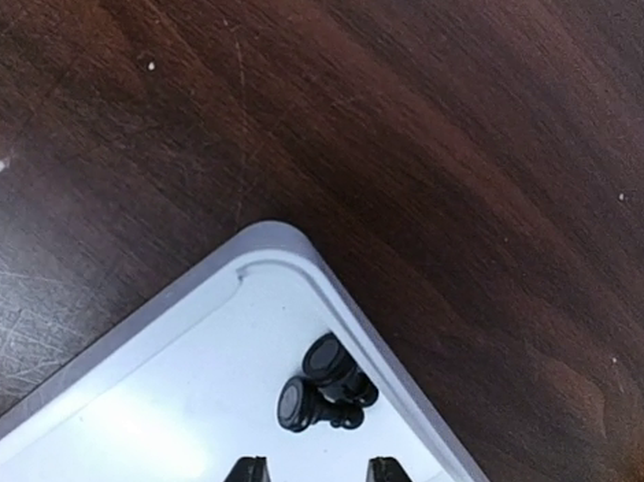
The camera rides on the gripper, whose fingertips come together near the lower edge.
For the jaws to reach the white tray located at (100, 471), they need to travel 71 millimeters to the left, 37 millimeters down and 24 millimeters forward.
